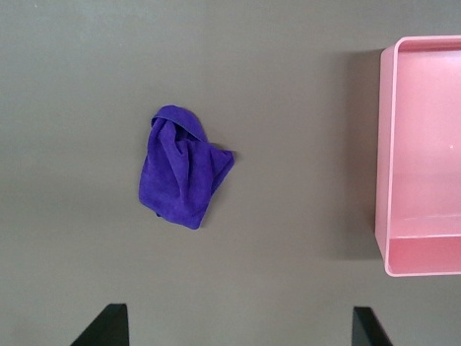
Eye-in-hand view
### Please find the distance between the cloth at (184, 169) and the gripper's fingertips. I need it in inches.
The cloth is 16.1 inches away.

